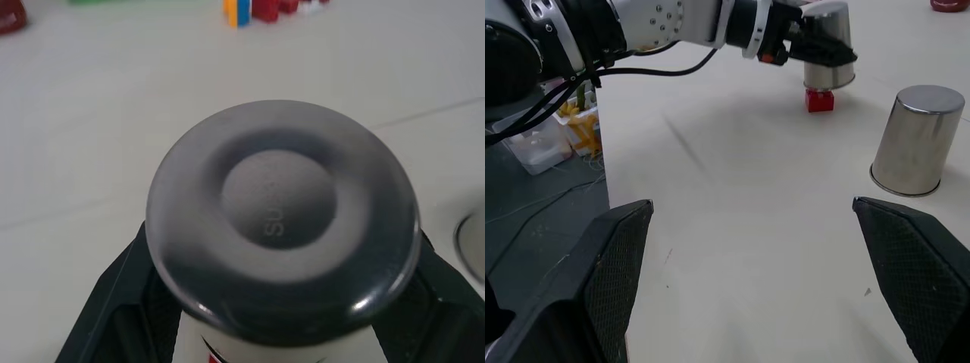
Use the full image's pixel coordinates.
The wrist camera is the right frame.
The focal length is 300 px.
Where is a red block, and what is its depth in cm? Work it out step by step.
Location: (818, 99)
Opposite edges: (806, 100), (833, 100)
Size in pixels = 833 - 806 = 27 px
Physical size ~ 3.3 cm
Depth = focal length * physical size / size in pixels = 300 * 3.3 / 27 = 36.7 cm
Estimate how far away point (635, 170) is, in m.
0.337
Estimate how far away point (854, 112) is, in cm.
35.2
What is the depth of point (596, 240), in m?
0.069
